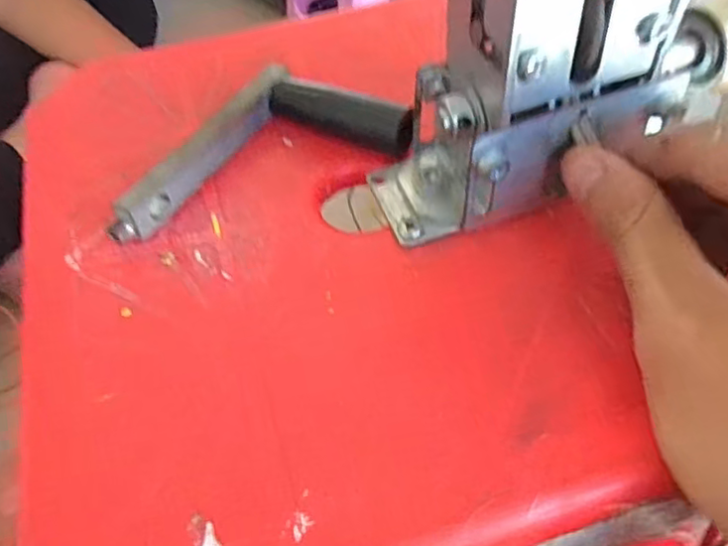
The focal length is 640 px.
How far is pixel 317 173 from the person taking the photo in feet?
0.825

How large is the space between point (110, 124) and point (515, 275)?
17.8 centimetres

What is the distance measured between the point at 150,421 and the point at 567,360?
123 mm

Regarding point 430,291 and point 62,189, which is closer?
point 430,291

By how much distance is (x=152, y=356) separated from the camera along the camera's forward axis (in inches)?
7.80

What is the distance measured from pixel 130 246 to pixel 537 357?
14.3cm

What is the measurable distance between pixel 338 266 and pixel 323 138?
0.224 ft

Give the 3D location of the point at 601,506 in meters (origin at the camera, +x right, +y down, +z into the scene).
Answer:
(0.063, 0.061, 0.177)

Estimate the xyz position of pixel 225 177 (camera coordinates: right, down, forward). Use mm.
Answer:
(-56, -38, 250)

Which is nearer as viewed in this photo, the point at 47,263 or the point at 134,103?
the point at 47,263

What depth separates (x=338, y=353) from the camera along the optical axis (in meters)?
0.200

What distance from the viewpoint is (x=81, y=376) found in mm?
191

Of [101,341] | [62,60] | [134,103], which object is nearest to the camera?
[101,341]

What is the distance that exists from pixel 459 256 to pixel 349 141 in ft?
0.243

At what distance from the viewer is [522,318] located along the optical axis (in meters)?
0.202

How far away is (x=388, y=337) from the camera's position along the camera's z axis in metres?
0.204

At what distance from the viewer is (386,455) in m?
0.180

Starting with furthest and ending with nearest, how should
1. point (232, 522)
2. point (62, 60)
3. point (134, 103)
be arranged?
point (62, 60) → point (134, 103) → point (232, 522)

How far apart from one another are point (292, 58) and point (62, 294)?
0.152 m

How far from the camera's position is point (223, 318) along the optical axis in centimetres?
20.8

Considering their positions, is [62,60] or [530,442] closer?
[530,442]

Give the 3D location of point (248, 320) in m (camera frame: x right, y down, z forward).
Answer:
(-0.038, 0.015, 0.208)

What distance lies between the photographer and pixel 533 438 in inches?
7.16
